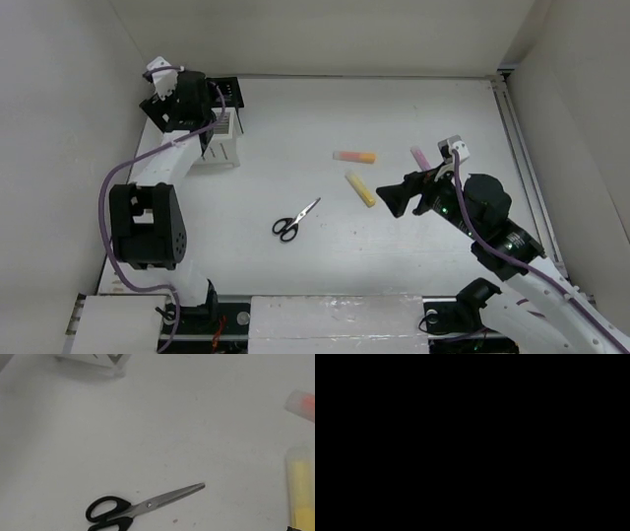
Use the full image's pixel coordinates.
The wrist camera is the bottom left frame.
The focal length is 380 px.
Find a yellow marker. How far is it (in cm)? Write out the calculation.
Pixel: (302, 496)
Edges: (288, 494), (314, 492)
Apparent size = sqrt((314 - 288)**2 + (494 - 492)**2) = 26 px
Actual size ~ 2.5 cm
Depth = focal length * actual size / apparent size = 380 * 2.5 / 26 = 36.5 cm
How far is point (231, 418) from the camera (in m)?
0.462
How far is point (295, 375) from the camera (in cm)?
45.2
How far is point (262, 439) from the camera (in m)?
0.432
